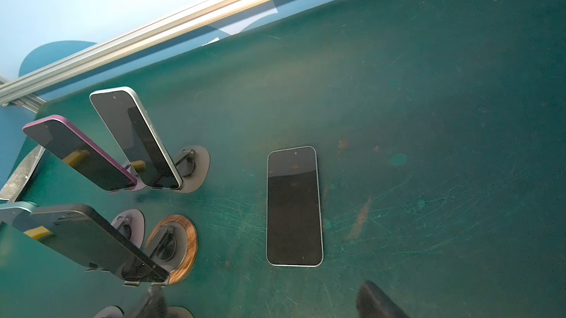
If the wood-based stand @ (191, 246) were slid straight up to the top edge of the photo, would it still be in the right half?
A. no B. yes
A
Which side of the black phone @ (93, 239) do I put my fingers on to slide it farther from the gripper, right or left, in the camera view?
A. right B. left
A
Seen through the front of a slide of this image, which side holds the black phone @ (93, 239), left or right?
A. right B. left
B
